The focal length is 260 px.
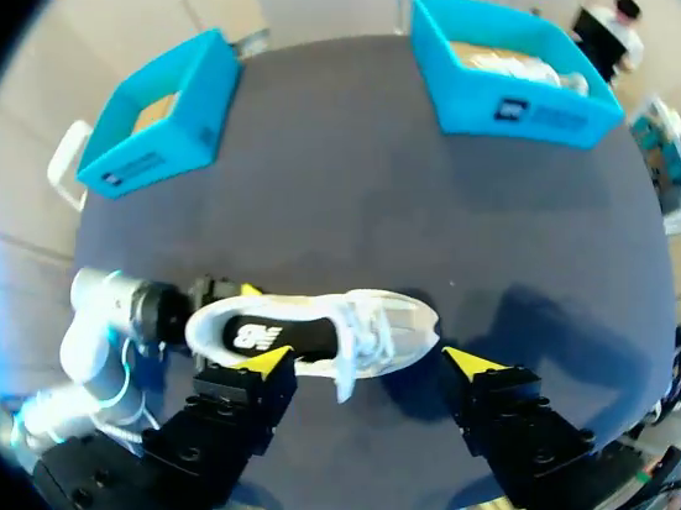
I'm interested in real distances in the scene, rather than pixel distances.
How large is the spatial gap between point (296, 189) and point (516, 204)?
0.342m

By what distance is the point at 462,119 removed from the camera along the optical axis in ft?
1.084

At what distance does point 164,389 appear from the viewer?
35.1cm

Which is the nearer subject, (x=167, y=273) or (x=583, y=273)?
(x=583, y=273)

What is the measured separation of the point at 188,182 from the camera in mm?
422

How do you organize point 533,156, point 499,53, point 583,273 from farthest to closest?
point 499,53 → point 533,156 → point 583,273

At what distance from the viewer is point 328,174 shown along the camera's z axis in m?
0.381

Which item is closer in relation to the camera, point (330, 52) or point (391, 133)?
point (391, 133)

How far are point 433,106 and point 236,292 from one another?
16.98 inches

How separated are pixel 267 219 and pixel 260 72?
1.233 feet

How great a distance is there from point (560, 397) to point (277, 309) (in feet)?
1.487

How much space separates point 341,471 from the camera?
28.9 centimetres

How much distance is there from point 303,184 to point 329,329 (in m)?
0.215

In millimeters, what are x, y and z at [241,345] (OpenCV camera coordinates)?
(-128, 113, 301)

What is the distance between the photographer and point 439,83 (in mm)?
325

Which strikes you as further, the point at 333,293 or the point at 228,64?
the point at 228,64

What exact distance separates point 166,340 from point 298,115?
0.407 meters

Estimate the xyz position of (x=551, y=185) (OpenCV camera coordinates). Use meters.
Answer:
(0.359, -0.122, 0.327)

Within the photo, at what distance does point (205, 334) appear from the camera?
0.850 feet

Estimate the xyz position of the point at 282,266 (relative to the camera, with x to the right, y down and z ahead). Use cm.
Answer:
(-8.2, 1.6, 36.2)

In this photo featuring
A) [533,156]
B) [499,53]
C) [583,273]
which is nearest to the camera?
[583,273]

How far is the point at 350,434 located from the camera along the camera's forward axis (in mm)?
302

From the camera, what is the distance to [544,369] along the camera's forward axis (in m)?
0.275
